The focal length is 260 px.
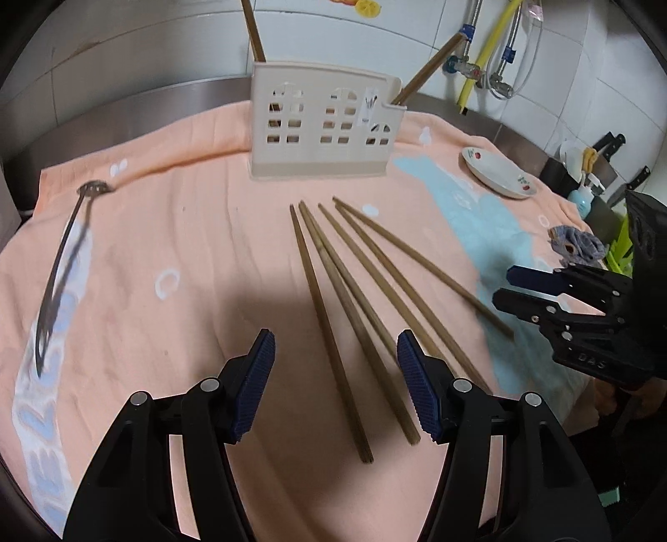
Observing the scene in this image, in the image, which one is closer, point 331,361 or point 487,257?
point 331,361

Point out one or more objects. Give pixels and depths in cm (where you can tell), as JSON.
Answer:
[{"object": "metal ladle", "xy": [48, 294]}, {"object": "peach towel", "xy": [175, 233], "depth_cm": 20.7}, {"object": "cream utensil holder", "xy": [325, 124], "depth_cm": 25.6}, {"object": "loose chopsticks", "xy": [324, 317], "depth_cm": 18.2}]

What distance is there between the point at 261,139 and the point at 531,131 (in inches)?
26.07

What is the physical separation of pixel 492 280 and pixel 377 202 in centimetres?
16.1

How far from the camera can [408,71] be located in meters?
0.360

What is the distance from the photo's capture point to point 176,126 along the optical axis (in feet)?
0.854

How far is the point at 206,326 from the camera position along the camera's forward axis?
6.24 inches

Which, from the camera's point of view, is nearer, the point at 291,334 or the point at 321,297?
the point at 291,334

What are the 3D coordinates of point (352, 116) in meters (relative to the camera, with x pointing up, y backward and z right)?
(0.176, -0.258, 0.019)

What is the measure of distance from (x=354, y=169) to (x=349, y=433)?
299 millimetres

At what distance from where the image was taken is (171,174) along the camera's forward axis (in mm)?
264

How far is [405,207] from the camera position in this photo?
30.3 centimetres

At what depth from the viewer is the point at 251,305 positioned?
0.581ft

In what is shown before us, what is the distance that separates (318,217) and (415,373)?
0.197 metres

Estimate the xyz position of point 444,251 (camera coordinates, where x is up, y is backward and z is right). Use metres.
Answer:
(0.020, -0.259, 0.116)

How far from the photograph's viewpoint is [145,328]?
0.474 ft

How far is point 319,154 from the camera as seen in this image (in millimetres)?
284

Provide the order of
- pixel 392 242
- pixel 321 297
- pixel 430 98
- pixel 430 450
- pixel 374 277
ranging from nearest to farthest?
pixel 430 450 < pixel 321 297 < pixel 374 277 < pixel 392 242 < pixel 430 98
